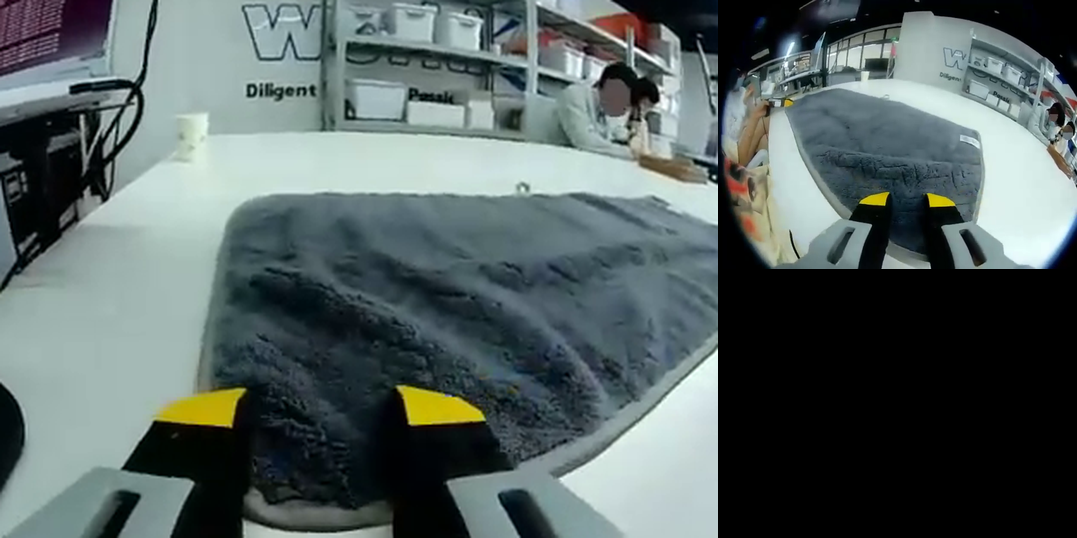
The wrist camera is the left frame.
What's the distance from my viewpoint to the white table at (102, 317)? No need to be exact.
roughly 16 centimetres
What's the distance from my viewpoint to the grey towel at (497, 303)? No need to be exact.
roughly 19 centimetres
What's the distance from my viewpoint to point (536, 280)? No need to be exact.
roughly 22 centimetres
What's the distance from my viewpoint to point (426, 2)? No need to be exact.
roughly 231 centimetres
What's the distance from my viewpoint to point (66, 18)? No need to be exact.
roughly 16 centimetres
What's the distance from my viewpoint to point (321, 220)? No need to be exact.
roughly 29 centimetres
